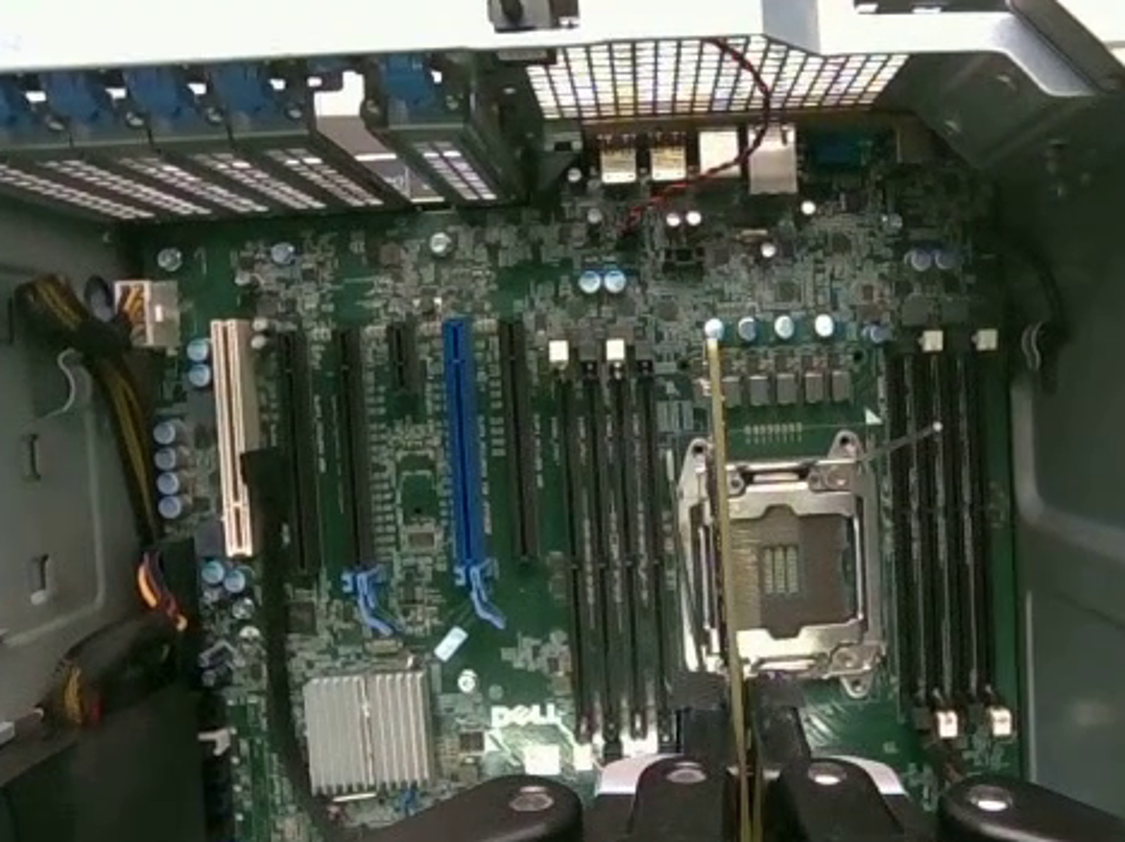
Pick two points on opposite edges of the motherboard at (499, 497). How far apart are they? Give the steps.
Real size ≈ 32.0 cm
Edge pixels: (169, 532), (1009, 444)
Size in pixels = √((1009 − 169)² + (532 − 444)²) = 845 px
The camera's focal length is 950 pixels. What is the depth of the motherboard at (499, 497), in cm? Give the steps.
Distance from the camera = focal length × real size / size in pixels = 950 × 32.0 / 845 = 36.0 cm
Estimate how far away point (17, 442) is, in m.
0.29
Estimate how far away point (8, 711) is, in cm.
27.4
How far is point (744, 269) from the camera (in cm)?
35.8
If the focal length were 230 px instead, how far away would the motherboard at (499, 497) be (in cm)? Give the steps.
Distance from the camera = focal length × real size / size in pixels = 230 × 32.0 / 845 = 8.7 cm
